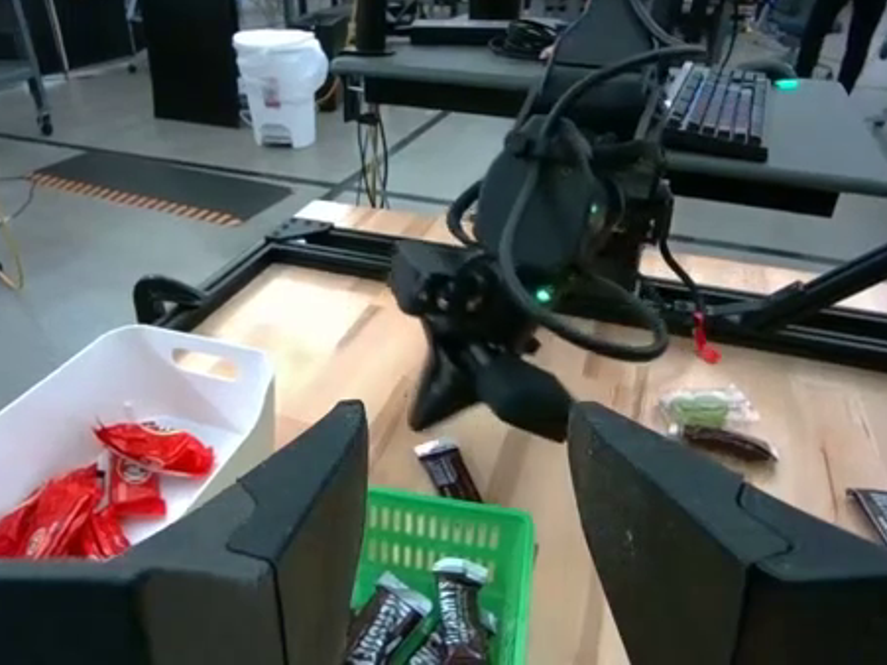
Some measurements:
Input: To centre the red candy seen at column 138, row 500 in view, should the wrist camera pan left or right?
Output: Left.
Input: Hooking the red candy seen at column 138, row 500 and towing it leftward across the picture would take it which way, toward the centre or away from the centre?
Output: Away from the centre.
